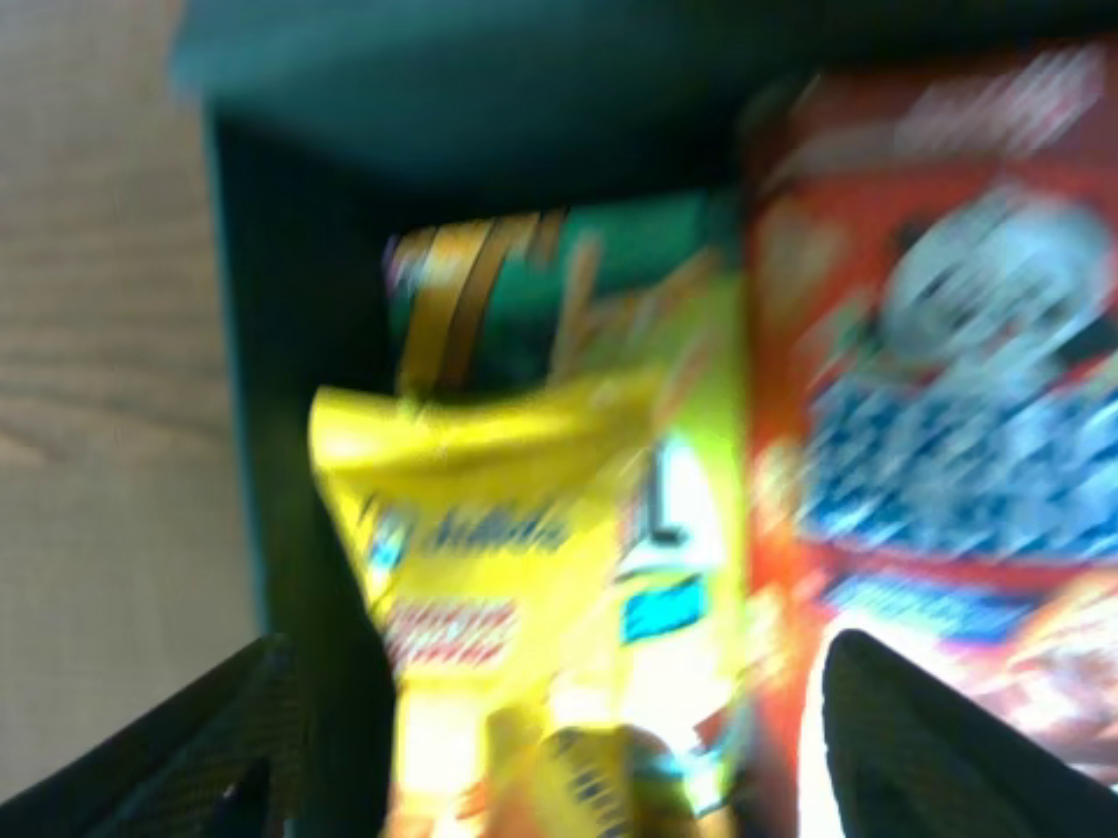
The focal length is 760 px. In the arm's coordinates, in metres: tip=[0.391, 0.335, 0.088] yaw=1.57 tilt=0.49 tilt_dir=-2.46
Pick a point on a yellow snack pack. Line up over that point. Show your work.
Yellow snack pack: at (478, 496)
Going straight down, the gripper lands at: (641, 584)
Offset right in the image: about -0.022 m
Offset up in the image: about 0.019 m
Image right, in the arm's axes = (cos(yaw), sin(yaw)) = (cos(1.57), sin(1.57)) = (0.001, 1.000)
Image up, in the arm's axes = (-sin(yaw), cos(yaw)) = (-1.000, 0.001)
Move = offset right * image right + offset up * image up = -0.022 * (0.001, 1.000) + 0.019 * (-1.000, 0.001) = (-0.019, -0.022) m
Target = tip + move = (0.391, 0.335) + (-0.019, -0.022) = (0.372, 0.313) m
Distance to move = sqrt((-0.019)^2 + (-0.022)^2) = 0.029 m
Lined up before the move (within 0.02 m)? 0.029 >= 0.02, so no
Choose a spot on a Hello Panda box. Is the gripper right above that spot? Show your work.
Hello Panda box: at (995, 217)
Going straight down, the gripper lands at: (641, 584)
Offset right in the image: about 0.057 m
Offset up in the image: about 0.064 m
Image right, in the arm's axes = (cos(yaw), sin(yaw)) = (cos(1.57), sin(1.57)) = (0.001, 1.000)
Image up, in the arm's axes = (-sin(yaw), cos(yaw)) = (-1.000, 0.001)
Move = offset right * image right + offset up * image up = 0.057 * (0.001, 1.000) + 0.064 * (-1.000, 0.001) = (-0.064, 0.057) m
Target = tip + move = (0.391, 0.335) + (-0.064, 0.057) = (0.327, 0.392) m
Distance to move = sqrt((-0.064)^2 + 0.057^2) = 0.086 m
Lined up (within 0.02 m)? 0.086 >= 0.02, so no
